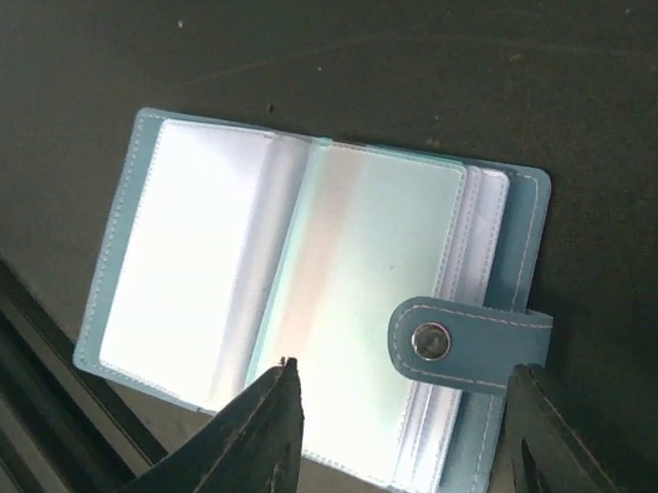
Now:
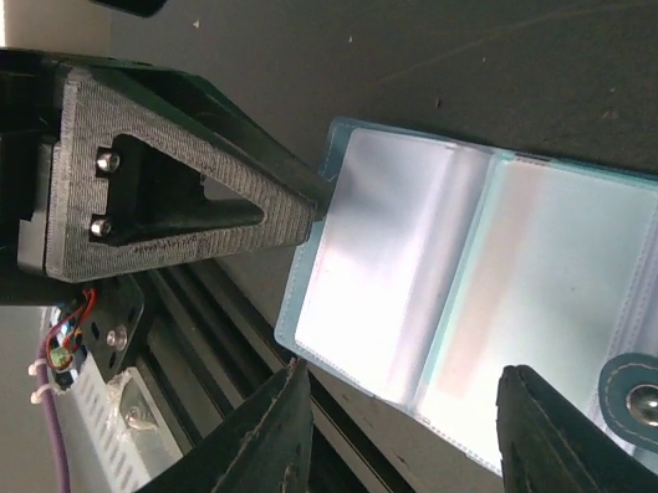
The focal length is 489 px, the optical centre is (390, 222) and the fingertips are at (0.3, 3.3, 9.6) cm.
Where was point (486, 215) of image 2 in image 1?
[308, 203]
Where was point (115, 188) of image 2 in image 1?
out of view
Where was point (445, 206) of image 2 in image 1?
[266, 198]
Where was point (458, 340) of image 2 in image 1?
[282, 333]
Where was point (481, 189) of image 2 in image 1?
[302, 178]
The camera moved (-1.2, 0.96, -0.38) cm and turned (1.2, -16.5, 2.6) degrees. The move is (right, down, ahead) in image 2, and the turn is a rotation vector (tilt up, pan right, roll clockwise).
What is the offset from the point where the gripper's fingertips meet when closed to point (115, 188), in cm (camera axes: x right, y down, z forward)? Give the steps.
Same point in image 1: out of view, so can't triangulate
Depth ≈ 15.1 cm
Right of the camera = (x − centre x) × depth / focal length = (115 − 390) × 15.1 / 489 = -8.5 cm
Down from the camera = (y − centre y) × depth / focal length = (188 − 222) × 15.1 / 489 = -1.0 cm
From the fingertips = (right, down, depth) − fingertips = (-8.5, -1.0, 15.1) − (0.3, 3.3, 9.6) = (-8.8, -4.3, 5.5) cm
If I closed now, would that point be between the fingertips? no
